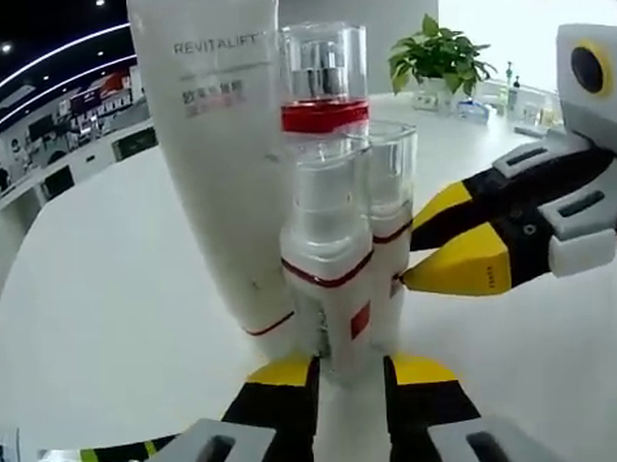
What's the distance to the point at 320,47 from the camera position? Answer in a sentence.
That's 10.0 cm.
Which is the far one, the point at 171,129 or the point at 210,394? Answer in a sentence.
The point at 210,394 is deeper.
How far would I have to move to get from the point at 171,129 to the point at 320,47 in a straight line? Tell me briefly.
Roughly 7.1 cm in a straight line.
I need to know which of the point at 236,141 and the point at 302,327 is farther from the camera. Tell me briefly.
The point at 302,327.
